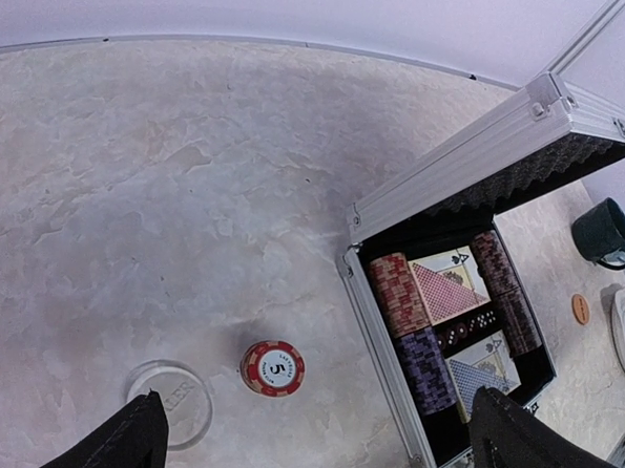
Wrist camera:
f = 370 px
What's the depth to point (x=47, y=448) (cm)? Approximately 18.1 centimeters.
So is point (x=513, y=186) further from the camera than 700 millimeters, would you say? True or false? False.
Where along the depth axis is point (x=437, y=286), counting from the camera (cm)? Approximately 33.4 centimeters.
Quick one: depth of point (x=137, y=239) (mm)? Approximately 277 millimeters.
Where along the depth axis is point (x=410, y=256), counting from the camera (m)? Approximately 0.334 meters.
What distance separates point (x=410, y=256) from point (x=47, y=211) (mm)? Approximately 323 millimeters.
